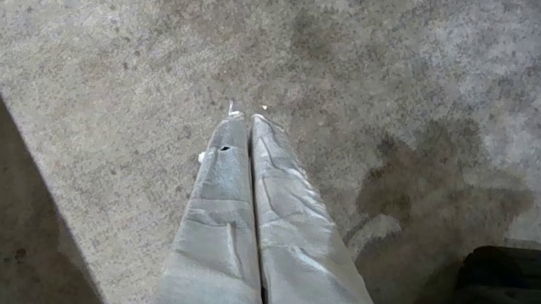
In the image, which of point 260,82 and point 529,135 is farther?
point 529,135

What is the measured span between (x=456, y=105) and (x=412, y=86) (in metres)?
0.059

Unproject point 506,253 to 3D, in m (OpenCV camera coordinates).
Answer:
(0.247, 0.109, 0.521)

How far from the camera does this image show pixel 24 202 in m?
0.518

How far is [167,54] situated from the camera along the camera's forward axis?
53.0 cm

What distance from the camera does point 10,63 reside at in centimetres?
50.5

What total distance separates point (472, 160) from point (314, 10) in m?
0.265

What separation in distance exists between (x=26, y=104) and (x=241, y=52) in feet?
0.877

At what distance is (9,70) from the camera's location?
0.505m

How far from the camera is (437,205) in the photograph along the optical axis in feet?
1.928

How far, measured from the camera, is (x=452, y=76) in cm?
57.8

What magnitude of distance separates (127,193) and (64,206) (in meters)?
0.080

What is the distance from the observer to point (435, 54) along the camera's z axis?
0.574 meters

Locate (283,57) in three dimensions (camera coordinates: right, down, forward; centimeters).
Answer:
(1.3, -11.4, 54.9)

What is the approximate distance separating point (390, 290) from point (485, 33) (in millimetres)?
331

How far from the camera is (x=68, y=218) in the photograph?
1.728 feet

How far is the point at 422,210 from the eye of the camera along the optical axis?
1.922 feet

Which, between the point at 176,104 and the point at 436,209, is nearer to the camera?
the point at 176,104

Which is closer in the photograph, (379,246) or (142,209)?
(142,209)

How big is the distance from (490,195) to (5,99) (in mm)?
603

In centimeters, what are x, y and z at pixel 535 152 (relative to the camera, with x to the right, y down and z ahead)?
(31.6, 0.0, 59.8)
